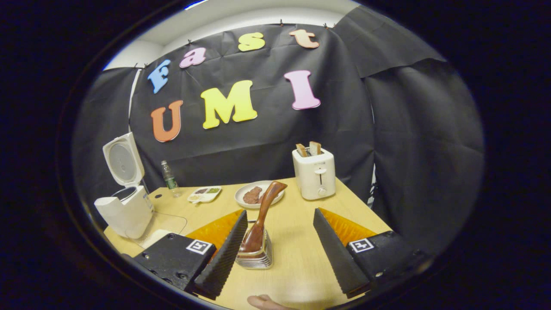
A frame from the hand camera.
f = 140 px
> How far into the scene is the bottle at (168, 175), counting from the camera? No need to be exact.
That's 55 centimeters.
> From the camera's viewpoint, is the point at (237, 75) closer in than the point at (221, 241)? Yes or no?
No.
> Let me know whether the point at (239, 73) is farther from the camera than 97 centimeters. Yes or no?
No.
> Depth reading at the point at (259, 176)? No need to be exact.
I'd estimate 83 centimeters.
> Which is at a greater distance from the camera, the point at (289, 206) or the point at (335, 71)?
That's the point at (335, 71).
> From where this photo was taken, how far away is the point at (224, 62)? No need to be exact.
68 centimeters.
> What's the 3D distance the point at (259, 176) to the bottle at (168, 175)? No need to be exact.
My estimate is 54 centimeters.
